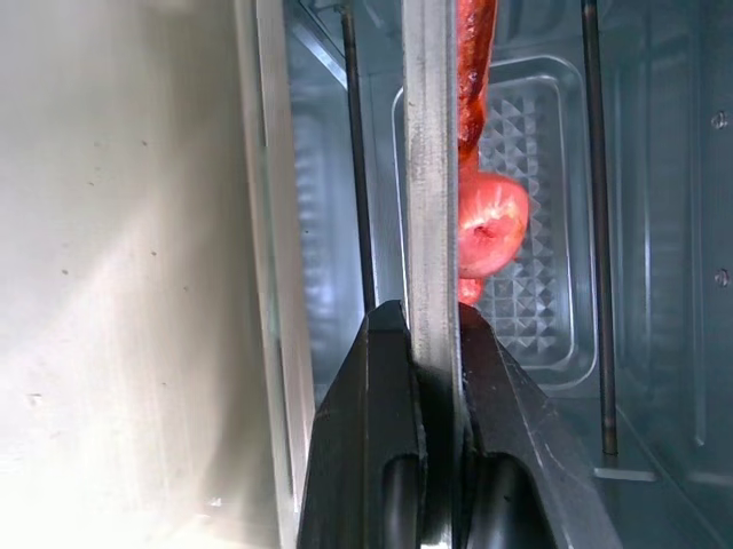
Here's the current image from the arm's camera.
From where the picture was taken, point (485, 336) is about 8 centimetres away.
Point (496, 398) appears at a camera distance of 6 centimetres.
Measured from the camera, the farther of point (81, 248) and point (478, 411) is point (81, 248).
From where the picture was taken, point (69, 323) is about 15 centimetres away.
